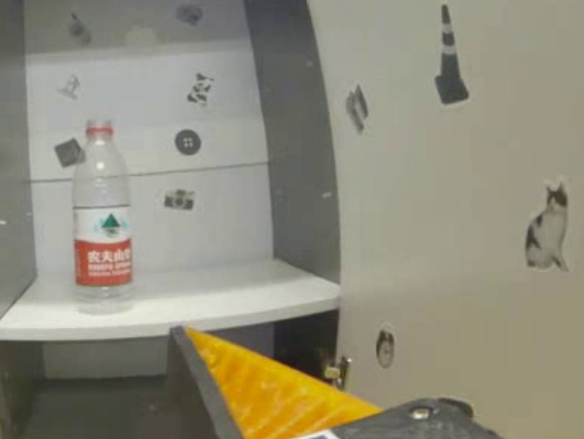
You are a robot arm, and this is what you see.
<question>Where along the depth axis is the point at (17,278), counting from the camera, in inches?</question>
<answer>20.9 inches or so.</answer>
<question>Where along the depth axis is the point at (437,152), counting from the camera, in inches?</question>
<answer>13.6 inches or so.</answer>
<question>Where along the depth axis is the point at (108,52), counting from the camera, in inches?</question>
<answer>26.4 inches or so.</answer>
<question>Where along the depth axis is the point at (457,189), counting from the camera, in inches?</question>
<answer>13.0 inches or so.</answer>
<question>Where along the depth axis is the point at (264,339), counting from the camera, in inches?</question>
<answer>31.3 inches or so.</answer>
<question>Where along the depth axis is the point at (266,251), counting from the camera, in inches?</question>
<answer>30.7 inches or so.</answer>
